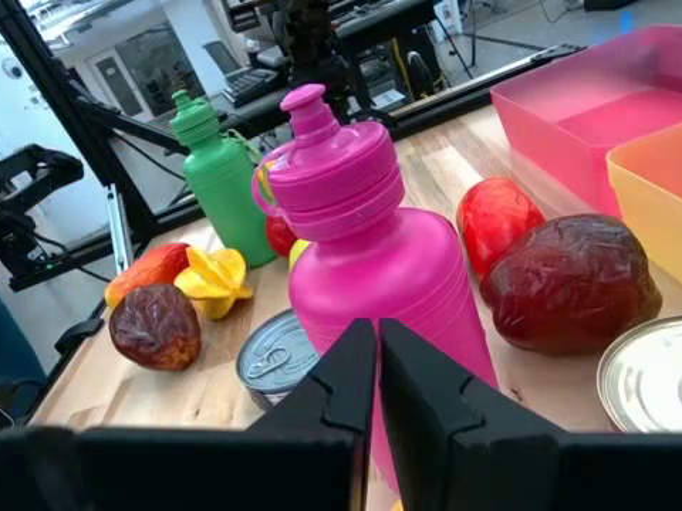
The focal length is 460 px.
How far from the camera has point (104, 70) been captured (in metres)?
4.320

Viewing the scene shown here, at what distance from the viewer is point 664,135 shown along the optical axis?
31.2cm

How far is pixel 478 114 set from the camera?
27.03 inches

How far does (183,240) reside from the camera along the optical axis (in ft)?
2.347

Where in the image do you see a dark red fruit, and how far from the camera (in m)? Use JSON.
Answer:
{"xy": [570, 284], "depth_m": 0.243}

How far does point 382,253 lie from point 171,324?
0.941ft

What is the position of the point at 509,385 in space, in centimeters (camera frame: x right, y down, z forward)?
(9.9, 7.6, 27.1)

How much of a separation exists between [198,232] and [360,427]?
703 millimetres

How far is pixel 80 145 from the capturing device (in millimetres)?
702

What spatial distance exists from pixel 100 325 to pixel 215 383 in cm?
26.9

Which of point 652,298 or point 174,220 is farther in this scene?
point 174,220

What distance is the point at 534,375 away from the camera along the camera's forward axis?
27.1 centimetres

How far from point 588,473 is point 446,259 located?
0.457 feet

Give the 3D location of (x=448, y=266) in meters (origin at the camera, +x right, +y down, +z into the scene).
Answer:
(0.040, 0.004, 0.172)

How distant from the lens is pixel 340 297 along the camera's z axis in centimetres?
16.8

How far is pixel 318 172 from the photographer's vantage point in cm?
15.3

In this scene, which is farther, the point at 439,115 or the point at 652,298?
the point at 439,115

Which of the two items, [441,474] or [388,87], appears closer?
[441,474]
